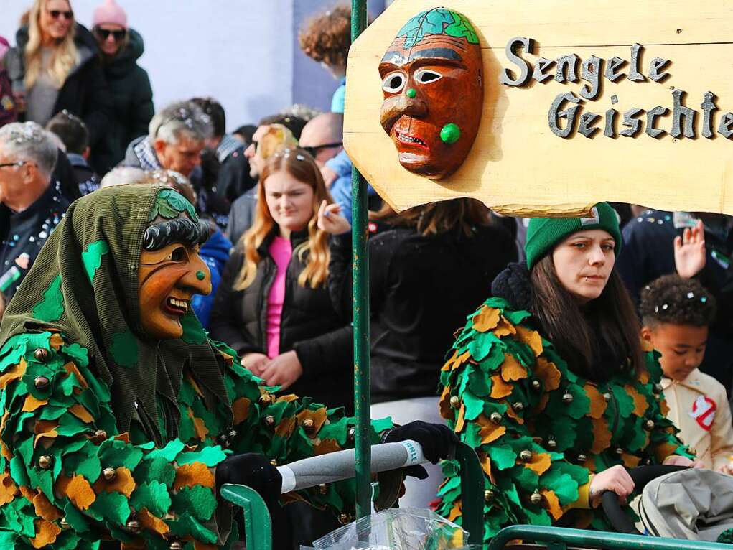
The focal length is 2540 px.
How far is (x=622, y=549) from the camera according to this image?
198 inches

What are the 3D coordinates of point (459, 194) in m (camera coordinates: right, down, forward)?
(0.20, -0.17, 5.42)

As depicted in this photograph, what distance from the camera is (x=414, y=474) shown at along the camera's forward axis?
6012 millimetres

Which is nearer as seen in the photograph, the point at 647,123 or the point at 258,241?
the point at 647,123

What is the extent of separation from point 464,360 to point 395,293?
95.9 inches

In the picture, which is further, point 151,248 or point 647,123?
point 151,248

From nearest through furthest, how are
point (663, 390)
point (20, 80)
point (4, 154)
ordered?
point (663, 390)
point (4, 154)
point (20, 80)

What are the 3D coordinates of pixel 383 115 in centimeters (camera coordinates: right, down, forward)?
(4, -34, 548)

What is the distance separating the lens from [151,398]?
612 cm

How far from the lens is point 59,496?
550cm

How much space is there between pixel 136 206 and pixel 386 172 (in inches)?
33.3

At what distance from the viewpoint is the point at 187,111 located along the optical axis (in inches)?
493

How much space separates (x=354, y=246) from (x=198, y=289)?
849mm

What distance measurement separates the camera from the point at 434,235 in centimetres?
1011

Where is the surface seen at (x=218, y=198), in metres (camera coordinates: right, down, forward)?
(-0.76, -0.39, 12.99)

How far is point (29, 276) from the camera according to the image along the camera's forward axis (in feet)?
20.2

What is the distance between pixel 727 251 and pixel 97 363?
6.35 meters

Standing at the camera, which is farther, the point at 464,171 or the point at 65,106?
the point at 65,106

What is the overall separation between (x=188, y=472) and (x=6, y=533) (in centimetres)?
69

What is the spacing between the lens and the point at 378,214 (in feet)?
34.1

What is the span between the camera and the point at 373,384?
9969 millimetres

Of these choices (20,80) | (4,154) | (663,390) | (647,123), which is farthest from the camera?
(20,80)

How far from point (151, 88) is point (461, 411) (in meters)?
6.94
